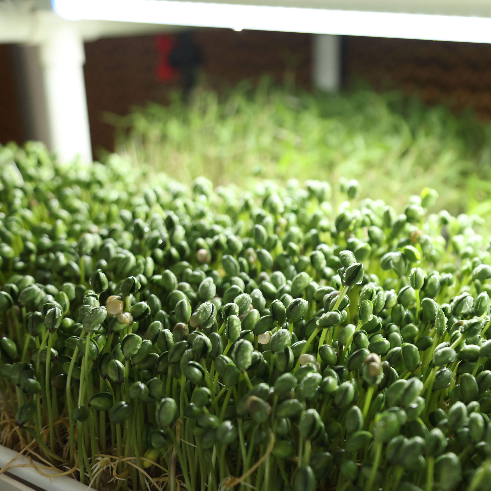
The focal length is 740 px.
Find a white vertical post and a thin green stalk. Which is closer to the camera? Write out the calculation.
White vertical post: at (66, 93), depth ~ 53.2 cm
Thin green stalk: at (47, 391), depth ~ 38.4 cm
Comparison: 38.4 < 53.2
Answer: thin green stalk
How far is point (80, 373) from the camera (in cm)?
37.8
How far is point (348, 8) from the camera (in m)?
0.400
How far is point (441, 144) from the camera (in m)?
0.642
